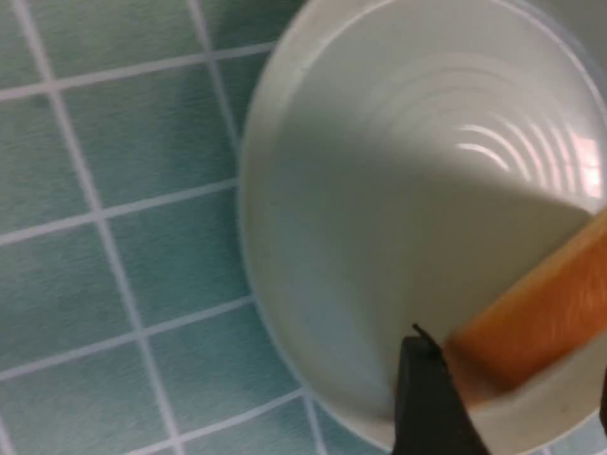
Question: Which is at less depth: the spot at <491, 191> or the spot at <413, 382>?
Answer: spot at <413, 382>

Question: depth of the spot at <198, 428>
[cm] Just the number.
Answer: 19.3

Question: How far would I have to move to get from the spot at <491, 191> to the spot at <413, 382> in a straight line in cm? Just the number.
Answer: 14.2

Question: Checking: how far is the spot at <38, 247> from my camera right now in cm? Just the number.
Answer: 16.9

Question: Tell me the distance from the viewpoint to the spot at <549, 20>. [cm] Just the number.
Answer: 22.0

Question: Say the depth of the spot at <300, 284>. [cm] Just the number.
Answer: 19.9

Question: Distance of the spot at <549, 20> relative to the spot at <198, 428> in cm? Just the number.
Answer: 19.8

Question: How far away from the viewer does the spot at <322, 387> sit in cm? Just the number.
Answer: 20.0

